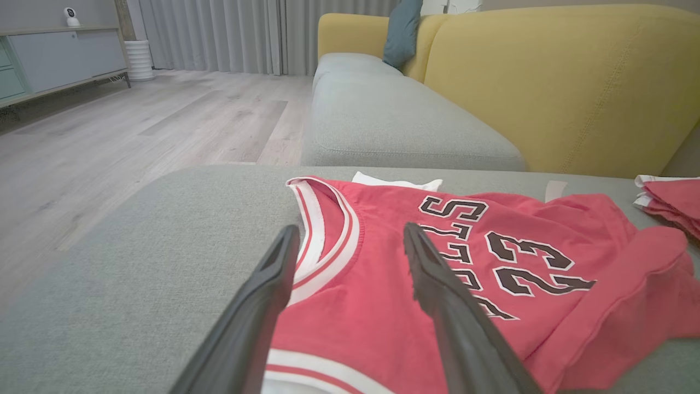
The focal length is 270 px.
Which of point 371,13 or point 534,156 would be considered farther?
point 371,13

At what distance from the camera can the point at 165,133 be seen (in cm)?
149.1

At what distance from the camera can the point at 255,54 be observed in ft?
10.521

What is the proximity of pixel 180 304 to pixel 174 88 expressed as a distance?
286.6cm

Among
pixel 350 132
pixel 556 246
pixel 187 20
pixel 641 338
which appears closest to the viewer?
pixel 641 338

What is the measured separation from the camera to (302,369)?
0.163 meters

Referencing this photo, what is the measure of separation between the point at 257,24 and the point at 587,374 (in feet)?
12.626

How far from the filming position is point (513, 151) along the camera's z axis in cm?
67.2

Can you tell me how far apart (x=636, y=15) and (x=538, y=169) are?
35.2 centimetres

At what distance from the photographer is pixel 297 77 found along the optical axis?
317.5 cm

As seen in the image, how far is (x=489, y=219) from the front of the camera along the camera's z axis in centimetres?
28.2

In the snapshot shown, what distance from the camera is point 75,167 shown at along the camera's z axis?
3.667ft

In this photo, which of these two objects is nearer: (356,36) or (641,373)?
(641,373)

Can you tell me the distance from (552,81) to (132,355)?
0.889 metres

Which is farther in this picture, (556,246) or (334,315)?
(556,246)

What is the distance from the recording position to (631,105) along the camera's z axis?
516mm

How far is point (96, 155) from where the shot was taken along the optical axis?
1.226 meters

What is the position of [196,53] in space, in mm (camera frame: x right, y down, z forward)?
(-1859, -1882, 3156)

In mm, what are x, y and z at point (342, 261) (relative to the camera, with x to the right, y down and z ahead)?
(-6, 45, 229)

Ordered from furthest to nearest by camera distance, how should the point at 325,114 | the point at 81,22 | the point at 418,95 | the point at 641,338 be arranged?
the point at 81,22, the point at 418,95, the point at 325,114, the point at 641,338

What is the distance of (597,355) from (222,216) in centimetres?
34.8

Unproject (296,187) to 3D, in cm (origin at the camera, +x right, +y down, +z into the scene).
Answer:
(-5.9, -2.4, 29.9)

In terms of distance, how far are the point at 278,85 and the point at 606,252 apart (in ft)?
9.903
